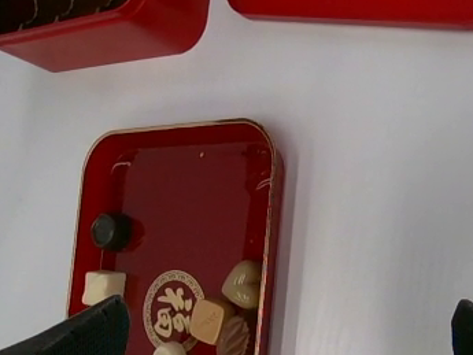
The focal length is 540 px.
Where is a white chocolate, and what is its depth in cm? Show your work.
Pixel: (102, 283)
Opposite edges: (84, 287), (124, 287)
Apparent size = 124 − 84 = 40 px
Physical size ≈ 2.8 cm
Distance from the camera = focal length × physical size ÷ apparent size = 540 × 2.8 ÷ 40 = 37.8 cm
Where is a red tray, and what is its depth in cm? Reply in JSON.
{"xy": [200, 187], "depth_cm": 35.1}
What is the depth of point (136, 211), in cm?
37.9
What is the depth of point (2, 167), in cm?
47.5
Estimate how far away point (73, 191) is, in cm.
42.1
